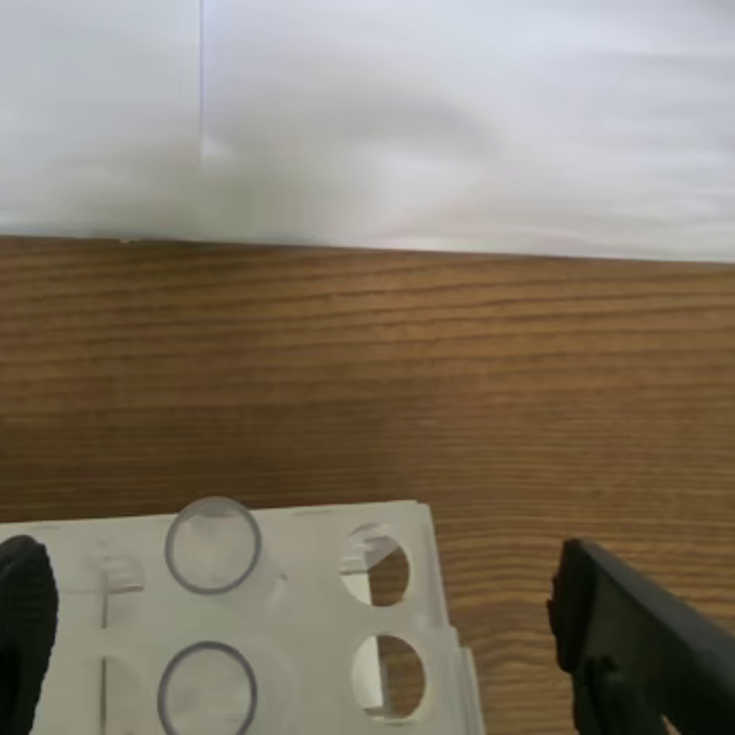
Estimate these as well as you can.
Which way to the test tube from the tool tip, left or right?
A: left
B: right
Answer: A
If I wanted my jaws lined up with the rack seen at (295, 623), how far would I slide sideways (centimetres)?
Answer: left 0.2 centimeters
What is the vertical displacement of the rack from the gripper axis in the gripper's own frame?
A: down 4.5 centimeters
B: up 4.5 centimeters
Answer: A
